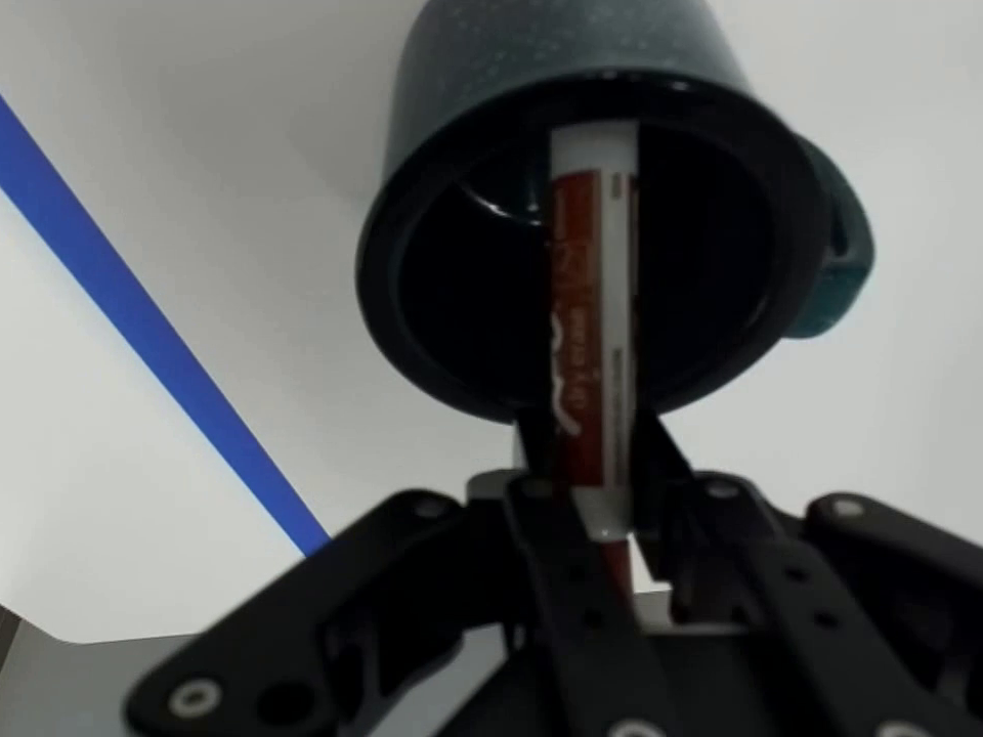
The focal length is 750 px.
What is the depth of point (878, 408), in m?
0.332
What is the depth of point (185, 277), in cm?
28.8
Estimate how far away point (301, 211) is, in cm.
26.3
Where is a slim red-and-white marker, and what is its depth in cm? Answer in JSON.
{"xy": [592, 308], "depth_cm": 15.2}
